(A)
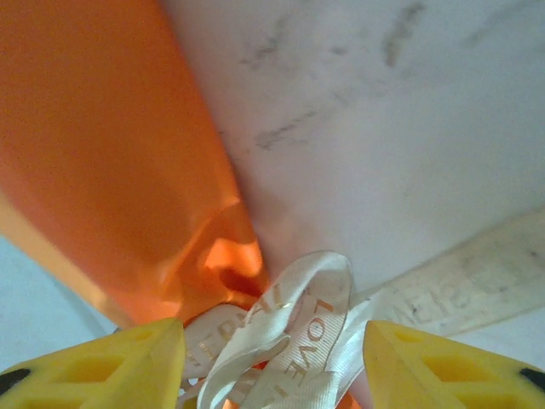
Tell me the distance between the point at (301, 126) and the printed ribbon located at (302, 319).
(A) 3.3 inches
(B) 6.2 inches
A
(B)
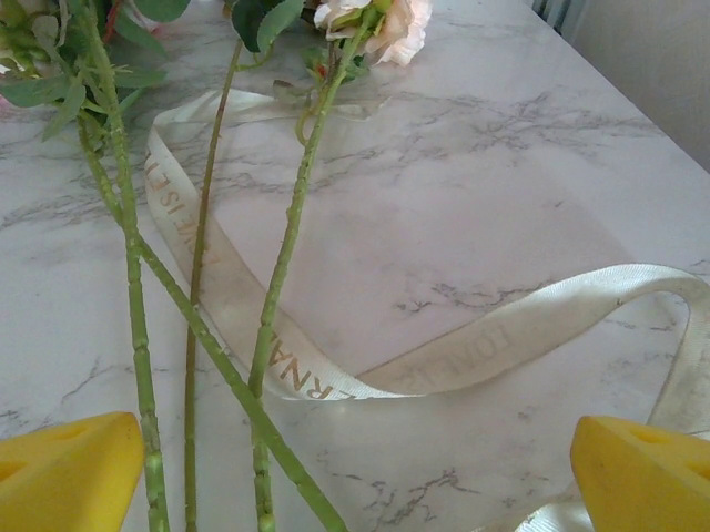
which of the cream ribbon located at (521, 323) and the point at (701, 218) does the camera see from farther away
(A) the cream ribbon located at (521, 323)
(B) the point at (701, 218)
B
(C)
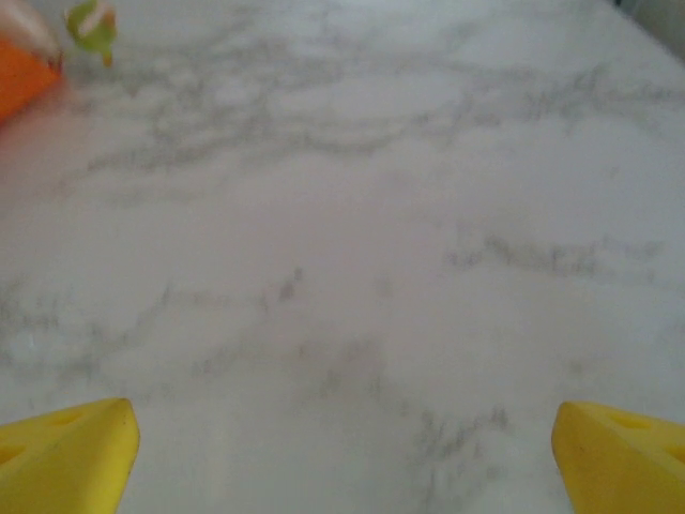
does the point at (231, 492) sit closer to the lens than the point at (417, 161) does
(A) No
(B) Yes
B
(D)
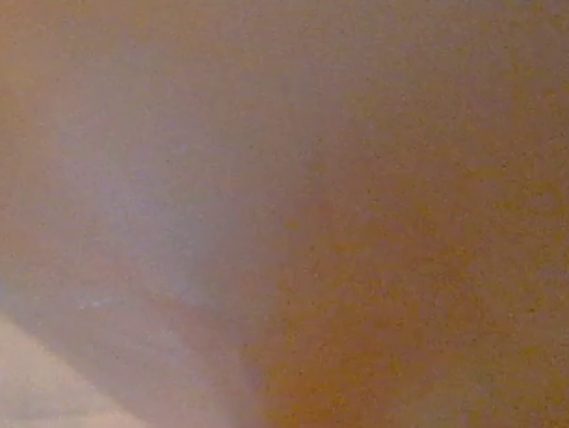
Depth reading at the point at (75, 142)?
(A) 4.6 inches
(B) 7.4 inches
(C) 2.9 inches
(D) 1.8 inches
C
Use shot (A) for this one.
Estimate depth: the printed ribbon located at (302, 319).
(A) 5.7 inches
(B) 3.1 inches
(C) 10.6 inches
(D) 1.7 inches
A
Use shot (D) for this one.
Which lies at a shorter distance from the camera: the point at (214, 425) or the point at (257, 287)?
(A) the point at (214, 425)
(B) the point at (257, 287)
B
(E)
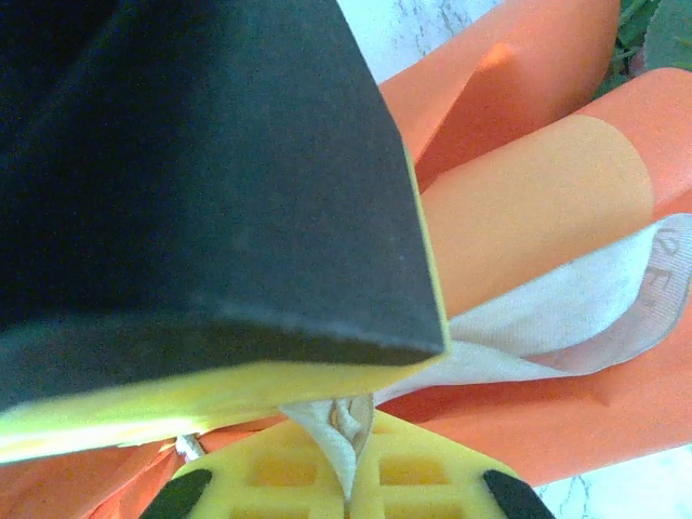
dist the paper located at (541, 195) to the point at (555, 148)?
0.5 inches
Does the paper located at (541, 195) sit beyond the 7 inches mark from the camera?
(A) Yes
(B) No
B
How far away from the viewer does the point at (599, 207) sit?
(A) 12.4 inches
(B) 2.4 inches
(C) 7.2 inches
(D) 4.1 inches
D
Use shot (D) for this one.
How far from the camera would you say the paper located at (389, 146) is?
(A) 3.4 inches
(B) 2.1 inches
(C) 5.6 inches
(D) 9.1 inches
B
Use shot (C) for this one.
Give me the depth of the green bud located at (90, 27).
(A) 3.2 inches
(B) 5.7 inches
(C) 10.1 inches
C
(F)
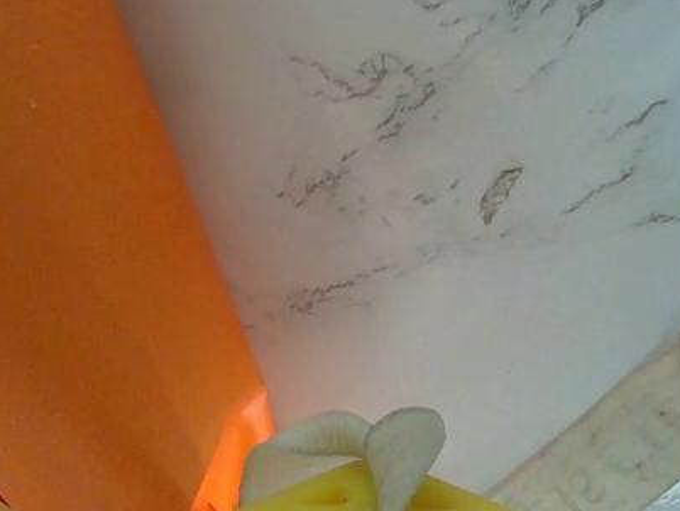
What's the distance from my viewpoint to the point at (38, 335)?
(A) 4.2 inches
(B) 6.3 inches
A
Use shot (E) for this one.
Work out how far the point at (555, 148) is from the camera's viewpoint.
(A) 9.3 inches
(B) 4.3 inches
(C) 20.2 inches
B
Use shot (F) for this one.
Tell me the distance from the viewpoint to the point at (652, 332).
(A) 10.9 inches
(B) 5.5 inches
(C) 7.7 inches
B
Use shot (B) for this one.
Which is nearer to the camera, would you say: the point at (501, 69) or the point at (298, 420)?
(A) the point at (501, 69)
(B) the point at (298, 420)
B
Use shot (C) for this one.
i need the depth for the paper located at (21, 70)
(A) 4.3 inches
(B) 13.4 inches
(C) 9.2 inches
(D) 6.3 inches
C
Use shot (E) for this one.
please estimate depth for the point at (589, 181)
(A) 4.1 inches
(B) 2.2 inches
A
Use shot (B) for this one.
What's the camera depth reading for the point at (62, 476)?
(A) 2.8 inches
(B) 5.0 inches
A
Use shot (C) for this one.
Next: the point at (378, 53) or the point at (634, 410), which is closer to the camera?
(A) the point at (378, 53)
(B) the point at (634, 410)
B
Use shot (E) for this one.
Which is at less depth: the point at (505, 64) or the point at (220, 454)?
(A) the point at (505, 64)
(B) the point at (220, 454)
B
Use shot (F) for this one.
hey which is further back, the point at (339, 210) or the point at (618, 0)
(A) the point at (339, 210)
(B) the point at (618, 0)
A
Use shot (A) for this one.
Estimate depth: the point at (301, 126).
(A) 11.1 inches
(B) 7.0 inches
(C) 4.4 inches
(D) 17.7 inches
C
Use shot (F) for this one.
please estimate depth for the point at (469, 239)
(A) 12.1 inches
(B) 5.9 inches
B
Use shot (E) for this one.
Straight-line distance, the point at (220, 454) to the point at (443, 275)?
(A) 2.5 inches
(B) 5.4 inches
A
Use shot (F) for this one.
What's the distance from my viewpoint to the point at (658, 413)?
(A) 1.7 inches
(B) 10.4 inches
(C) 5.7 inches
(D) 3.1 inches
C
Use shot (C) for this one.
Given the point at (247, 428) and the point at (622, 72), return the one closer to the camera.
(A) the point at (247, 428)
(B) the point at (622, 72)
A
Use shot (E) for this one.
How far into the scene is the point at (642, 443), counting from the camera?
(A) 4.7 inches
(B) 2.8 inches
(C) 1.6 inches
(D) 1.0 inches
A
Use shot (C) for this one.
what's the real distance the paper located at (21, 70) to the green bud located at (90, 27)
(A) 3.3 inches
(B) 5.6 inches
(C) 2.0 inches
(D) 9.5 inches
C
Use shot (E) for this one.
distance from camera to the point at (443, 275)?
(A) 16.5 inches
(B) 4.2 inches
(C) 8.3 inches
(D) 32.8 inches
B
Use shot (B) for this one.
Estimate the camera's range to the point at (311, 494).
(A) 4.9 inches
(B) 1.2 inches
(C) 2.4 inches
A
